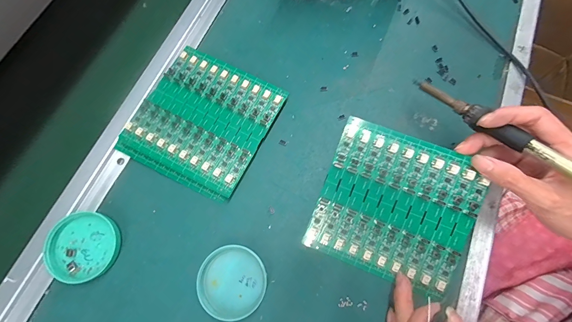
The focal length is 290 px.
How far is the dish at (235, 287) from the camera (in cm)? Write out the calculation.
Edge pixels: (231, 244), (231, 321)
True span ≈ 7.5 cm
Span in the image = 321 − 244 = 77 px
Distance = focal length × true span ÷ span in the image = 290 × 7.5 ÷ 77 = 28.2 cm
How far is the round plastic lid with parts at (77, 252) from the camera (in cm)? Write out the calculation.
Edge pixels: (43, 247), (120, 247)
True span ≈ 7.6 cm
Span in the image = 120 − 43 = 77 px
Distance = focal length × true span ÷ span in the image = 290 × 7.6 ÷ 77 = 28.6 cm
